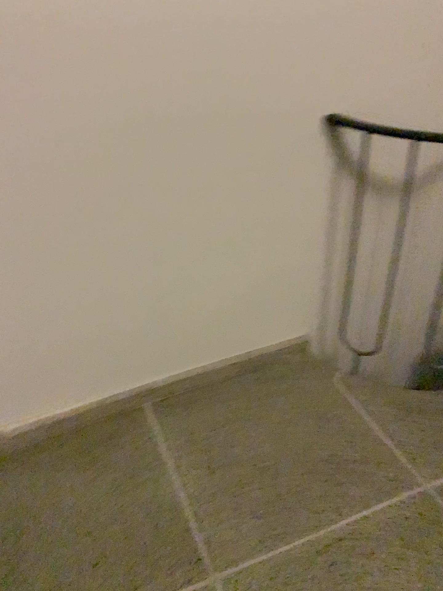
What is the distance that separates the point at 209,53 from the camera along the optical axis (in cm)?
129

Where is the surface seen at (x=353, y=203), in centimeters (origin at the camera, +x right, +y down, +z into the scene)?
(47, -31, 175)

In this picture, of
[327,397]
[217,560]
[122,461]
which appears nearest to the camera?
[217,560]

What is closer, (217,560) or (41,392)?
(217,560)

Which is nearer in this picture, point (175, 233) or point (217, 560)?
point (217, 560)

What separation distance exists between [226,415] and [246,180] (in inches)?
31.9

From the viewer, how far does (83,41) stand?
117cm

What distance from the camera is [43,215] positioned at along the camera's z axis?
4.39 feet

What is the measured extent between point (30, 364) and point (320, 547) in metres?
1.02

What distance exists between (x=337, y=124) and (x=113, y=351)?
1039 mm

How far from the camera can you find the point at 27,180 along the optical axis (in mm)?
1277

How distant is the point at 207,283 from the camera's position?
1.68 metres

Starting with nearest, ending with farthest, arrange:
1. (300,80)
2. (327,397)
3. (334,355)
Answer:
1. (300,80)
2. (327,397)
3. (334,355)

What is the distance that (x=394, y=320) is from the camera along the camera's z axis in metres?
2.19

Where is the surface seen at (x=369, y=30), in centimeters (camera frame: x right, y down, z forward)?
(44, -76, 144)

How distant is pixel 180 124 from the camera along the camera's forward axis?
1.36 metres

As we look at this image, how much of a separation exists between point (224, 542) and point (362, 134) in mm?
1312

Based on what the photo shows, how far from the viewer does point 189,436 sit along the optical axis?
65.0 inches

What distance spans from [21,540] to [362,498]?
983 millimetres

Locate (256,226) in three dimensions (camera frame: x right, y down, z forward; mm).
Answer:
(118, -209, 1630)

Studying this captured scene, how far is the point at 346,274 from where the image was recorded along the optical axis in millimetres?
1925

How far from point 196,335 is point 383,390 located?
0.72 m

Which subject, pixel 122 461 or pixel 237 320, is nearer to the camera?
pixel 122 461
